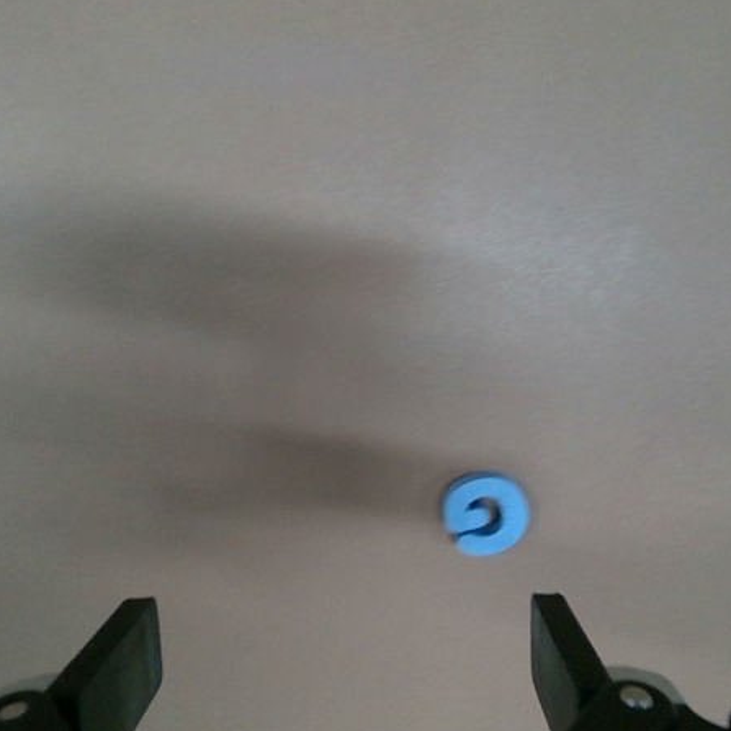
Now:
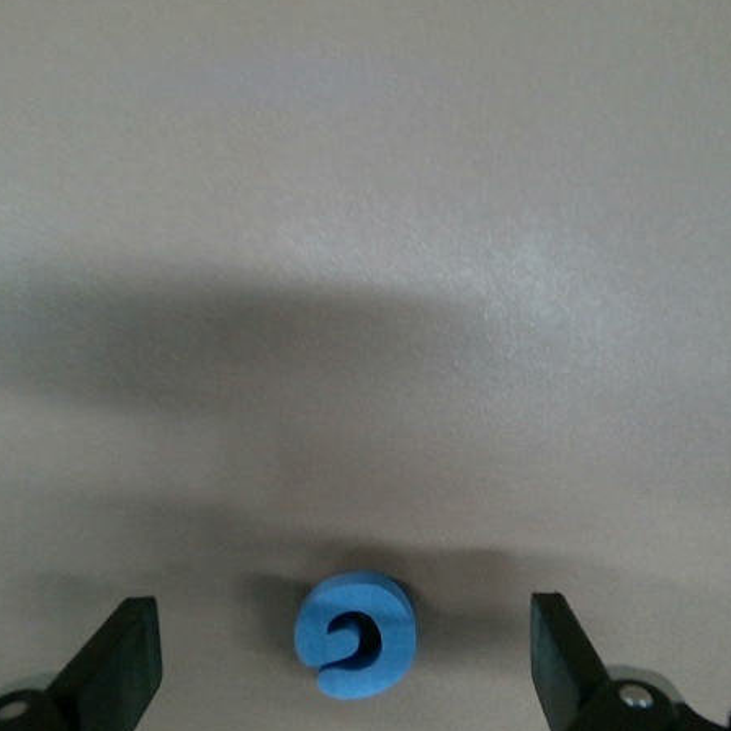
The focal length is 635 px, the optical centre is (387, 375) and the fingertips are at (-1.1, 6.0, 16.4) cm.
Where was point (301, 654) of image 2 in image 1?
[447, 523]
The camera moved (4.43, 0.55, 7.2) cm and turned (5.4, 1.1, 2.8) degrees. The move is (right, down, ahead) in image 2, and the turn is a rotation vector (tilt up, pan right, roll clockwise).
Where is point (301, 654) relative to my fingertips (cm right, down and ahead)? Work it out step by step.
Same point in image 1: (447, 523)
Lens distortion: small
Without the rotation = (447, 523) rotated by (-5.4, -1.1, -2.8) degrees = (445, 584)
Shift in x = 445 - 301 = 144 px
Pixels from centre = 445 - 387 = 58 px
Depth = (focal length · move right - pixels from centre · move ahead) / shift = (635 · 4.43 - 58 · 7.2) / 144 = (2813.05 - 417.6) / 144 = 2395.45 / 144 = 16.6 cm
Right of the camera = (x - centre x) · depth / focal length = (301 - 387) · 16.6 / 635 = -2.2 cm
Down from the camera = (y - centre y) · depth / focal length = (654 - 375) · 16.6 / 635 = 7.3 cm
Offset = (right, down, depth) - fingertips = (-2.2, 7.3, 16.6) - (-1.1, 6.0, 16.4) = (-1.1, 1.3, 0.2) cm
Between the fingers? maybe
